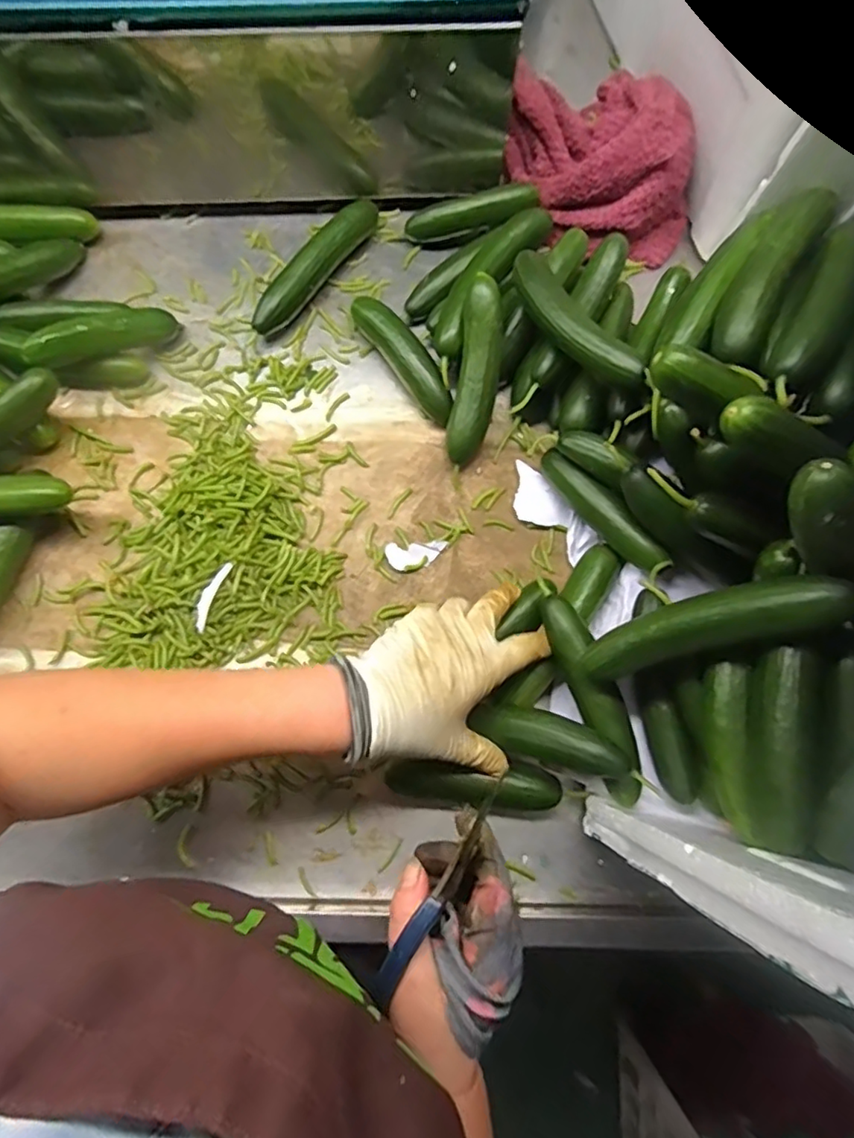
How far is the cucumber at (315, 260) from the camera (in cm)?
51.6
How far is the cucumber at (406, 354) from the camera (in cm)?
49.7
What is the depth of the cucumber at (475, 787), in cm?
40.8
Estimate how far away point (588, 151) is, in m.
0.47
